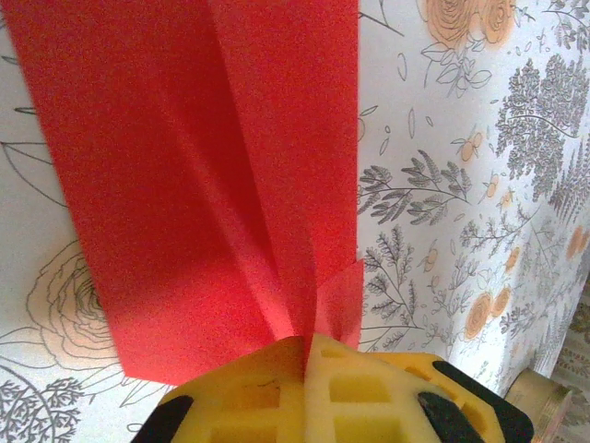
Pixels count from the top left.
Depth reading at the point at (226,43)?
Around 9.6 cm.
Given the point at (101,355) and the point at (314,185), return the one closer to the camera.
the point at (101,355)
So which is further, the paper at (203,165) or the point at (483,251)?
Looks like the point at (483,251).
